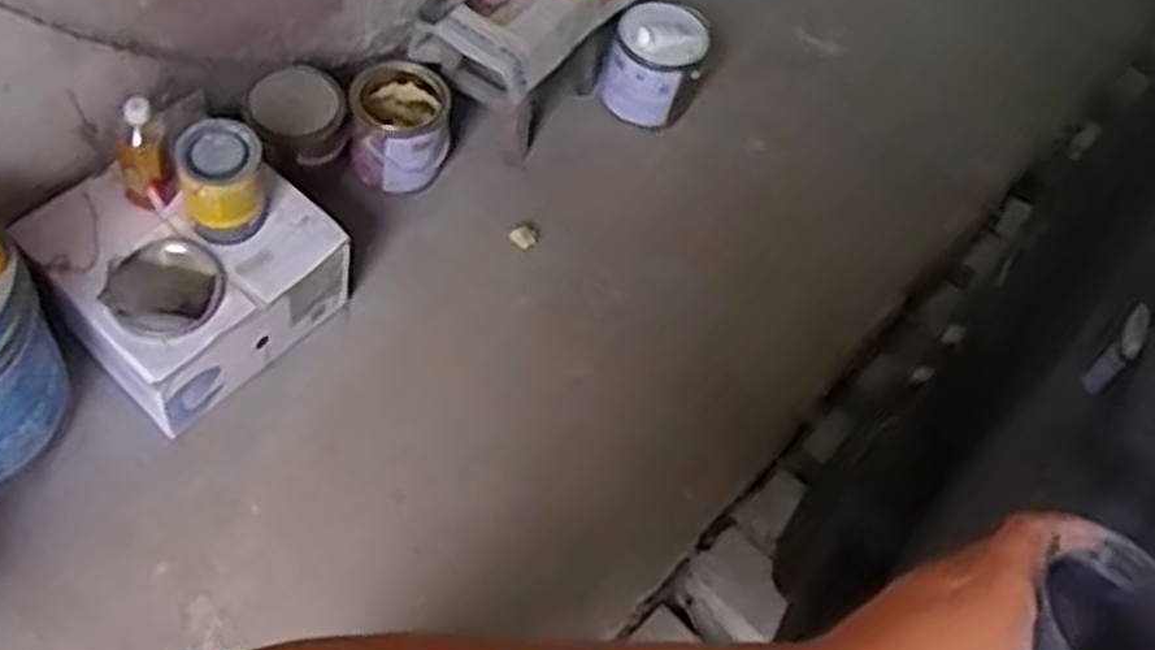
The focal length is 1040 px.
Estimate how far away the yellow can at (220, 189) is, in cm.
136.2
